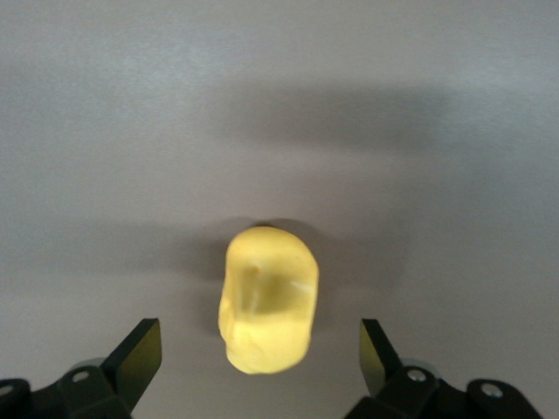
In gripper terms, how much left/right and up/down until the tool tip points at the potato @ [269, 298] in centimeters? right 0.4 centimetres; up 2.0 centimetres
How far off is the potato @ [269, 298] from whoever took this picture in centimeters? approximately 16.7 centimetres
